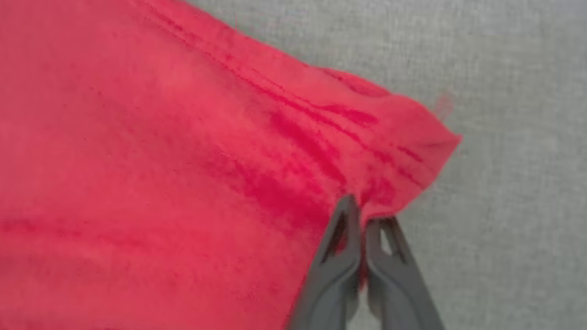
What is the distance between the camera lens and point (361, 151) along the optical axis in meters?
0.149

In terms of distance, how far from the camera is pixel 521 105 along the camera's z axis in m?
0.153

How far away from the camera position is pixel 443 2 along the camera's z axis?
0.164 meters

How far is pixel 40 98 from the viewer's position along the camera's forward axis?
18.1 cm

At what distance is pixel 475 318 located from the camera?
0.480 feet

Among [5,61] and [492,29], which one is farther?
[5,61]

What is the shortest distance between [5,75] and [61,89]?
28 millimetres

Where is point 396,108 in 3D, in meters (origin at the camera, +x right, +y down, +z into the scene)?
(0.041, -0.023, 0.147)

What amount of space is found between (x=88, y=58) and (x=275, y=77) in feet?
0.276

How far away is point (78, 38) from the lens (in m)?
0.183

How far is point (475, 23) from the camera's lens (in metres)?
0.161

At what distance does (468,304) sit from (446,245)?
0.027 m

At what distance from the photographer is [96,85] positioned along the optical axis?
0.179 meters

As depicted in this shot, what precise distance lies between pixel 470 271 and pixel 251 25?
0.471 feet

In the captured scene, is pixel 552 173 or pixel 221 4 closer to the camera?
pixel 552 173

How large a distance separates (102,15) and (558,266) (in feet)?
0.753

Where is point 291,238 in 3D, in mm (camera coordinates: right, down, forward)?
(-1, 31, 157)

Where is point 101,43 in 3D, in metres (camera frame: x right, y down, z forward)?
(-0.083, -0.053, 0.181)

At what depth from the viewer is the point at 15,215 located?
17.6cm

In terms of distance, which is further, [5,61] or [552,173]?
[5,61]

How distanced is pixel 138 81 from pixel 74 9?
0.150ft
